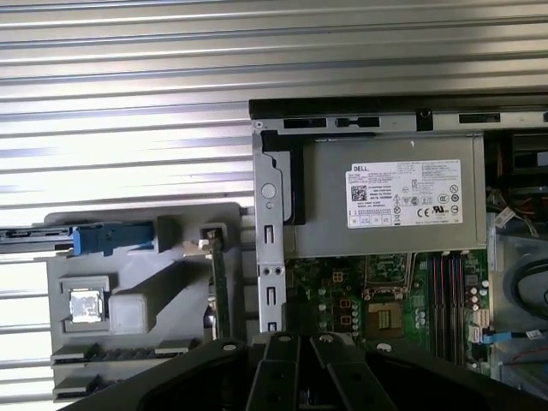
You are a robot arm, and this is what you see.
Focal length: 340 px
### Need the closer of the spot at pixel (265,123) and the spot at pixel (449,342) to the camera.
The spot at pixel (265,123) is nearer.

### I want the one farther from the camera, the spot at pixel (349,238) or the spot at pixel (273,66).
The spot at pixel (273,66) sits farther back.

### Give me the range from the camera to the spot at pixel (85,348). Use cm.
Estimated at 36.3 centimetres.

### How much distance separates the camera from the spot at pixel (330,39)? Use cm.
About 37.6 centimetres.

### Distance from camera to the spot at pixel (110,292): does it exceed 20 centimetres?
yep

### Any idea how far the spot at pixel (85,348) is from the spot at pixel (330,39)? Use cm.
Approximately 43.3 centimetres.

